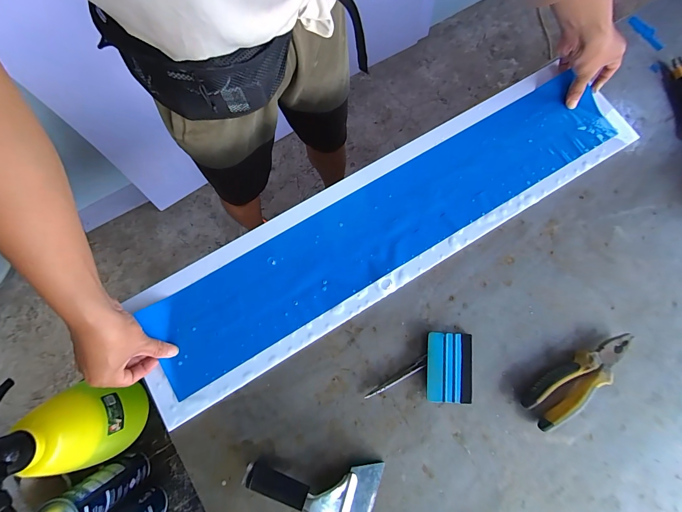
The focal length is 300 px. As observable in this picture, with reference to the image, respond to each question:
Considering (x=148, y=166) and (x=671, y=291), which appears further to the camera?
(x=148, y=166)

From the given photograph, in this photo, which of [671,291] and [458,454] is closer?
[458,454]

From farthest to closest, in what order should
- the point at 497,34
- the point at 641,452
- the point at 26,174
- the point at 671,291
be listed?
the point at 497,34
the point at 671,291
the point at 641,452
the point at 26,174

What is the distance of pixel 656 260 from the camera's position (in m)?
0.489

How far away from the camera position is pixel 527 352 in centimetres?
45.6

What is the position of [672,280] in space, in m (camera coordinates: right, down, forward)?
(0.528, 0.039, 0.472)

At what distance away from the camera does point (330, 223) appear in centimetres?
48.3

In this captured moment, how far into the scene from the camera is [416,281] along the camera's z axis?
1.538 feet

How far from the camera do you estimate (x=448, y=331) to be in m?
0.456

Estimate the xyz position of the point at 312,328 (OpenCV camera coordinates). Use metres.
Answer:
(-0.043, 0.110, 0.448)

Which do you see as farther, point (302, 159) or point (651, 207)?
point (302, 159)

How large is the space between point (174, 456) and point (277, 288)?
410mm

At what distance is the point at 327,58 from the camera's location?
52.9cm

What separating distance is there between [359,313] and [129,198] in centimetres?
125.0

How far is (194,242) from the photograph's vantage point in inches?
49.25

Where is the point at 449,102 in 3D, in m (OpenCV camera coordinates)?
(0.500, -0.704, 1.359)

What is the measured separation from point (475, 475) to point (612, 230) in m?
0.437

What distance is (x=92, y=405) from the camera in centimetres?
46.3

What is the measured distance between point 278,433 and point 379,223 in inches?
13.72

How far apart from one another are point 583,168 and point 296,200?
99.5 centimetres

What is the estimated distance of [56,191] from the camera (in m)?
0.296

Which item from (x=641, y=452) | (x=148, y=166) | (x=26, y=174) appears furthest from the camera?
(x=148, y=166)

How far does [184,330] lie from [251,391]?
13.6 centimetres
